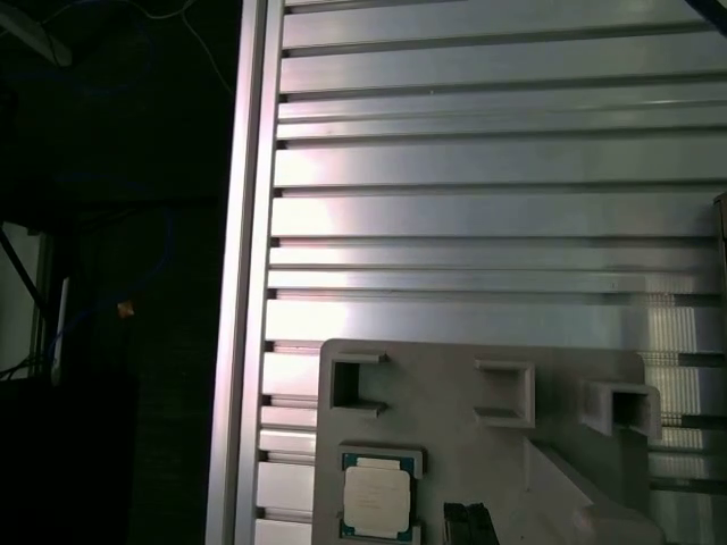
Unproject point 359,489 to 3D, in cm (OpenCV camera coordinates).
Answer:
(-0.5, 14.8, 31.3)

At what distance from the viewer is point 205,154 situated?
134.0cm

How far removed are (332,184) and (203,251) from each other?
1064mm

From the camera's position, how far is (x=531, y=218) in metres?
0.321

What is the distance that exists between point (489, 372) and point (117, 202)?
53.60 inches

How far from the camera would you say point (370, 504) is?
1.026 ft

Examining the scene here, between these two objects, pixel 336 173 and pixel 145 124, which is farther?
pixel 145 124

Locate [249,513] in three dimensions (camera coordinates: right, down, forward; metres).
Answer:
(-0.084, 0.168, 0.317)

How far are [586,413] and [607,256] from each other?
0.113 m

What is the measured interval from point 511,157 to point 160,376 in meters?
1.235

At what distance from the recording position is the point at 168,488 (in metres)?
1.256

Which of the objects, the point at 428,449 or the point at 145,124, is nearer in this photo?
the point at 428,449

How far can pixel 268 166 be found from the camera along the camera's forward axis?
0.335 meters

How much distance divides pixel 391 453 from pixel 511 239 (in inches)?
6.86

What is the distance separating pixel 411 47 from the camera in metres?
0.328

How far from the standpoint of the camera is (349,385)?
1.033 feet

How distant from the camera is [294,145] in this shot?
0.337 metres

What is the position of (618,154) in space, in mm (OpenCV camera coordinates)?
(182, -89, 321)

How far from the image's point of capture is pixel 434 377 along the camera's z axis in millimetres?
317

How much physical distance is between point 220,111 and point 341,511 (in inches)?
50.92

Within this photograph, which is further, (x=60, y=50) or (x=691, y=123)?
(x=60, y=50)
